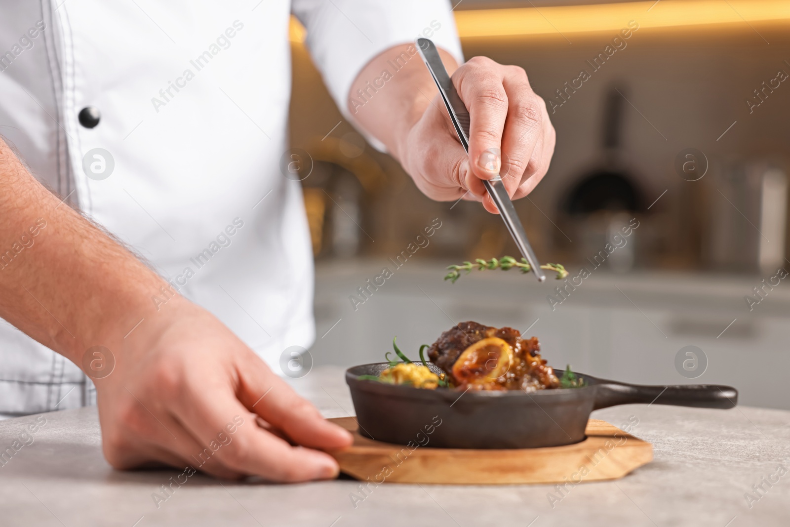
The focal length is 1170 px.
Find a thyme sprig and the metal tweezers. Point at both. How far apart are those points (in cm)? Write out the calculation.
Thyme sprig: pixel (501, 265), depth ≈ 81.7 cm
Metal tweezers: pixel (464, 141), depth ≈ 90.5 cm
Gap in the image plane ≈ 9.8 cm
Depth gap = 90.5 - 81.7 = 8.8 cm
Total distance = √(gap in the image plane² + depth gap²) = √(9.8² + 8.8²) = 13.2 cm
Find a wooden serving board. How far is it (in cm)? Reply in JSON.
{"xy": [495, 462], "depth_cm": 68.9}
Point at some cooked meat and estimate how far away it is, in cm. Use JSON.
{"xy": [492, 358], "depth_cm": 74.6}
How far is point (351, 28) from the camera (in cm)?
117.2
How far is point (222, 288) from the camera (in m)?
1.10
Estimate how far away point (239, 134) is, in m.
1.10
